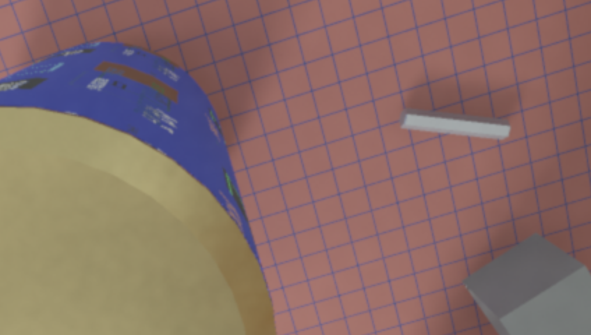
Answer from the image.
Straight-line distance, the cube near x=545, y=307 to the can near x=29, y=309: 160mm.
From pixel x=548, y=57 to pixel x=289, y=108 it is 75mm.
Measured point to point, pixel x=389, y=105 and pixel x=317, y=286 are 60mm apart.
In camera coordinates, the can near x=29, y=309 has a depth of 75mm.
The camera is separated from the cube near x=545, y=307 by 198mm.
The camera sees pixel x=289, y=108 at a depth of 199mm.
